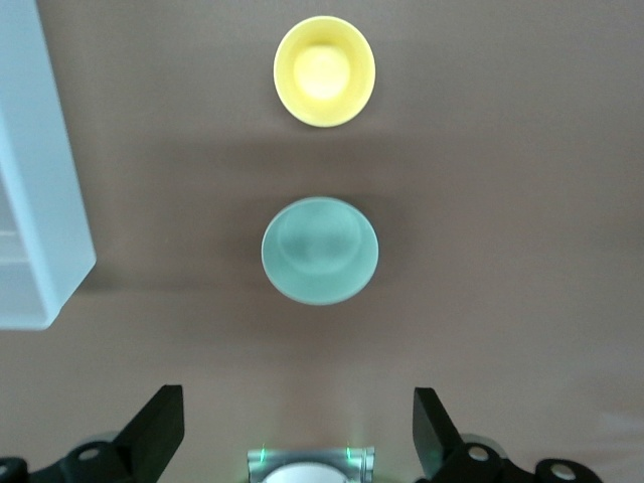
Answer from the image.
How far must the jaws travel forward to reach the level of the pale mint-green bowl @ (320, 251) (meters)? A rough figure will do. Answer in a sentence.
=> Moving straight along its axis, the tool tip reaches the level of the pale mint-green bowl @ (320, 251) after 0.29 m.
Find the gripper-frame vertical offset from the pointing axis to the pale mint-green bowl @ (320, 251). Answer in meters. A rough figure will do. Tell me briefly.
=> The gripper should go 0.03 m up.
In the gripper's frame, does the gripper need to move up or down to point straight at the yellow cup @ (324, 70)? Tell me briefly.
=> The gripper should go up.
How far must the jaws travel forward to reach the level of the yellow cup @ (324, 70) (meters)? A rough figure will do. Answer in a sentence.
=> Moving straight along its axis, the tool tip reaches the level of the yellow cup @ (324, 70) after 0.21 m.
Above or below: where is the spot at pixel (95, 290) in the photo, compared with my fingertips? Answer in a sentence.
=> The spot at pixel (95, 290) appears above the fingertips in the photo.
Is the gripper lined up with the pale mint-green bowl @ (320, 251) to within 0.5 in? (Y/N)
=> N
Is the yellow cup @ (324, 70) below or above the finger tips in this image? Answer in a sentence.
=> In the image, the yellow cup @ (324, 70) is above the finger tips.
